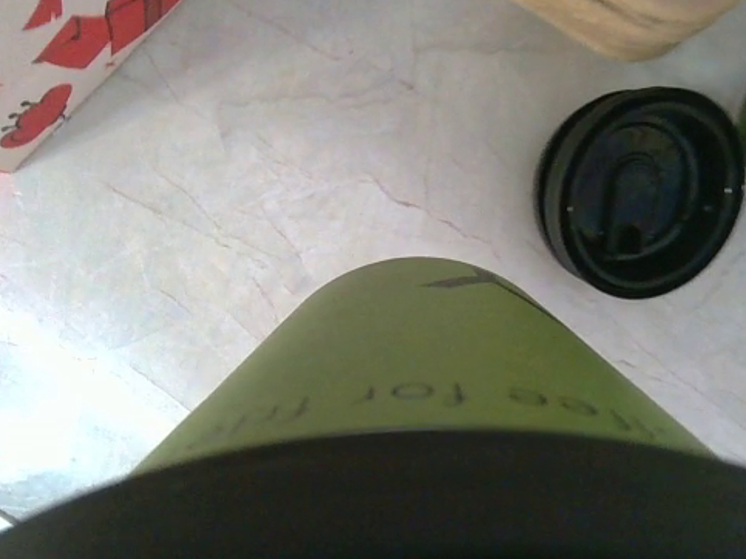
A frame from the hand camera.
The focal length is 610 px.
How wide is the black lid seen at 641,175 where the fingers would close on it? 92 mm
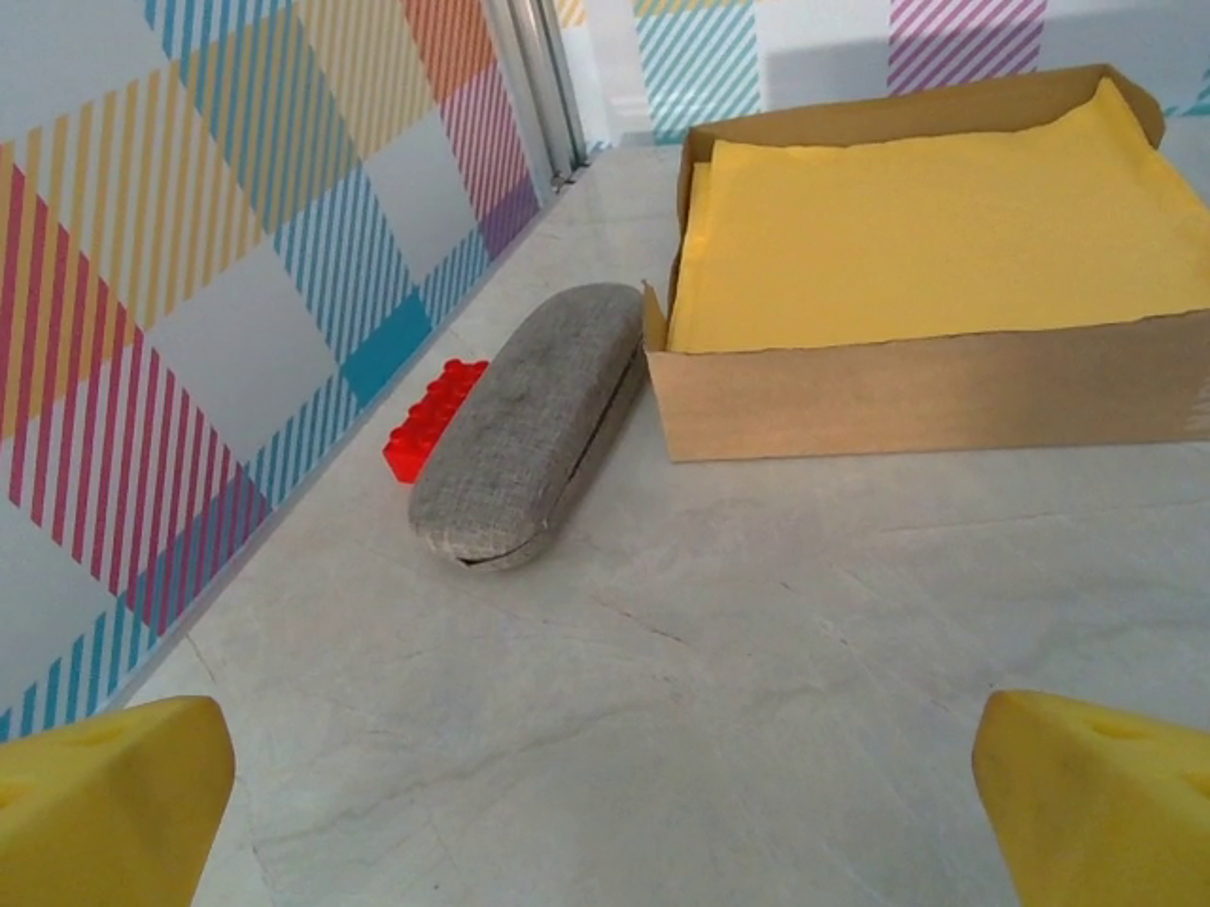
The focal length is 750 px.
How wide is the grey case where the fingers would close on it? 61 mm
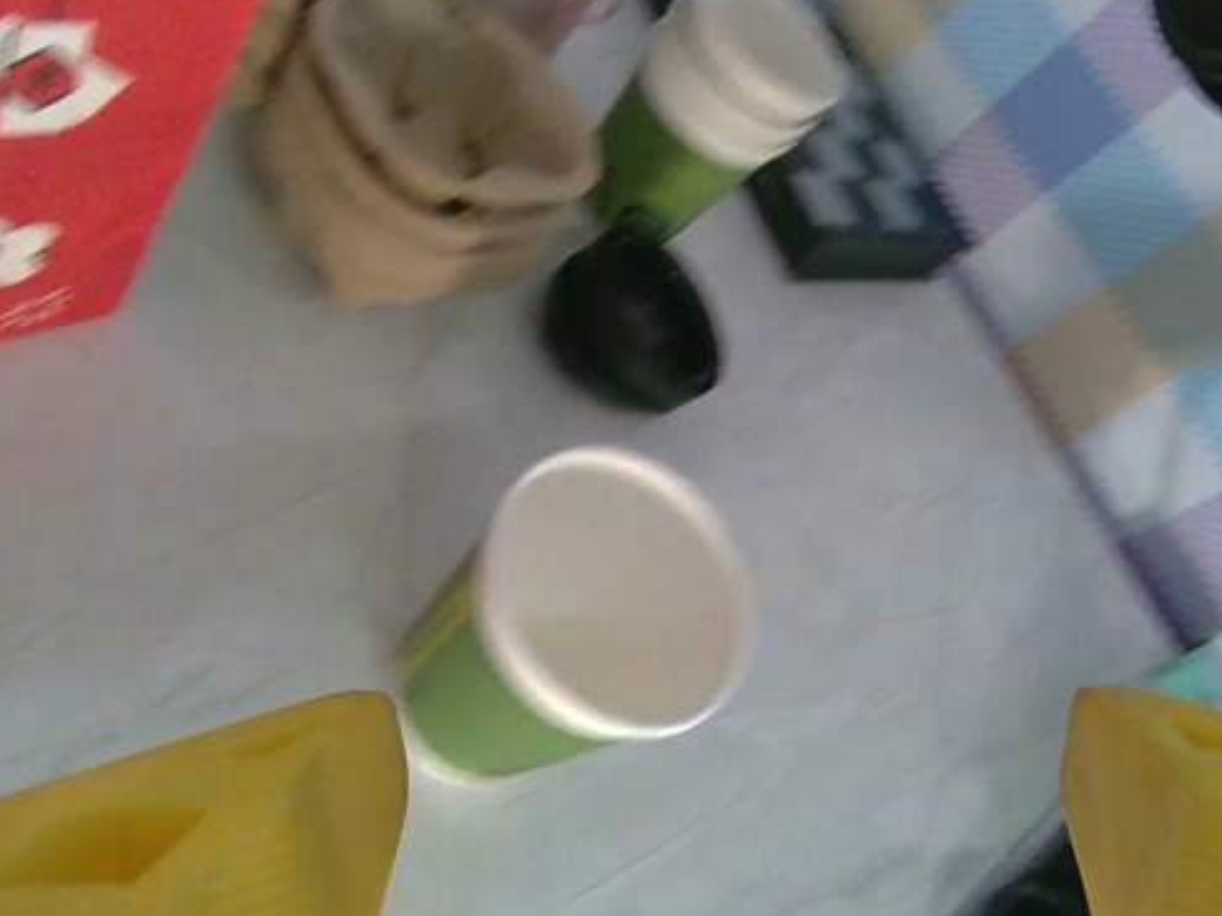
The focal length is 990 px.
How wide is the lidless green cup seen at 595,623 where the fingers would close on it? 79 mm
